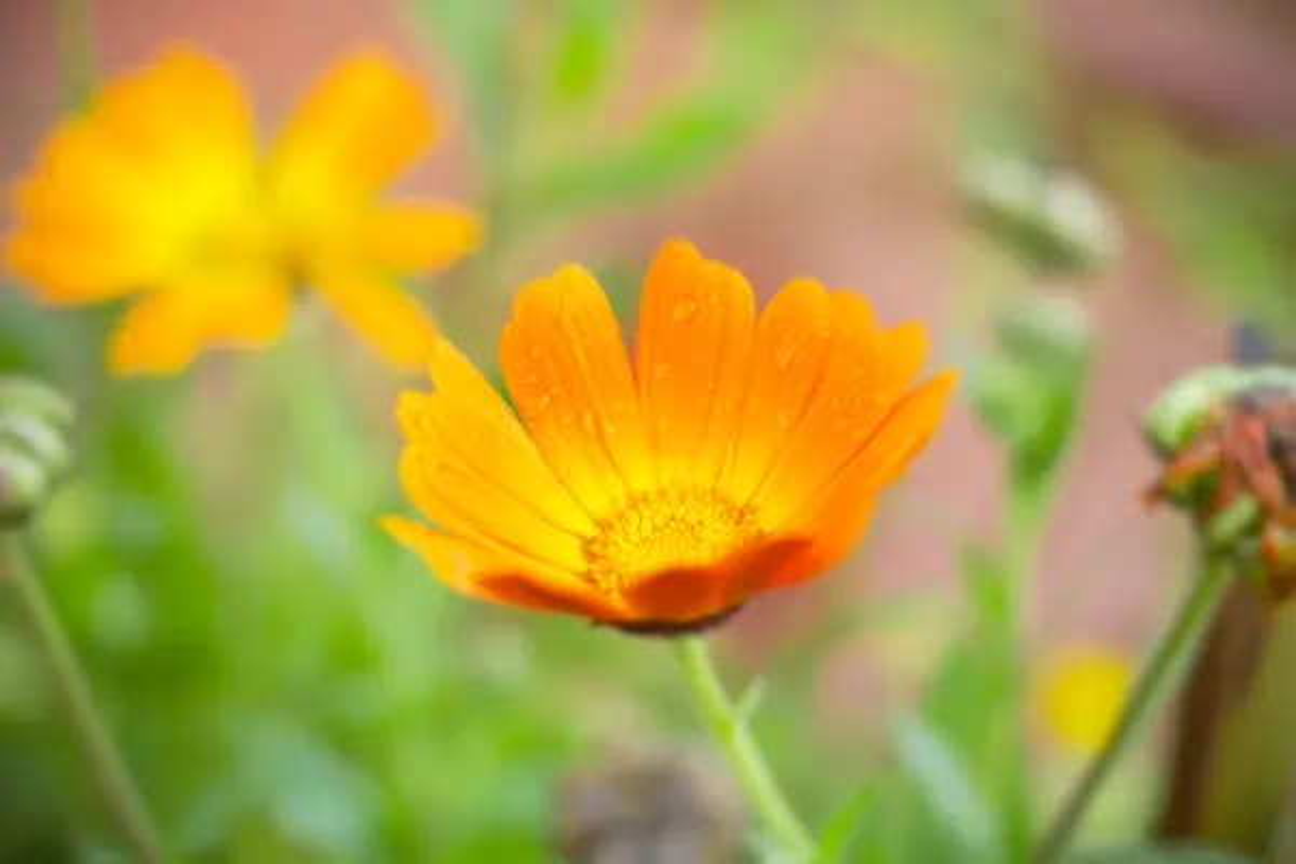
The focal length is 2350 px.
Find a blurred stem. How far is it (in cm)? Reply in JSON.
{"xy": [741, 750], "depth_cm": 22.0}
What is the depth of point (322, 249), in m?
0.310
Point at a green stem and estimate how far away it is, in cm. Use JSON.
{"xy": [1016, 646], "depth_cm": 29.3}
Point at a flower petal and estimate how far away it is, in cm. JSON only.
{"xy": [692, 359], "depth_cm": 20.6}
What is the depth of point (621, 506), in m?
0.211
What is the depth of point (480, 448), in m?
0.203
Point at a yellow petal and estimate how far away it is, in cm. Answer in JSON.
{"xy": [197, 322], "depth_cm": 28.9}
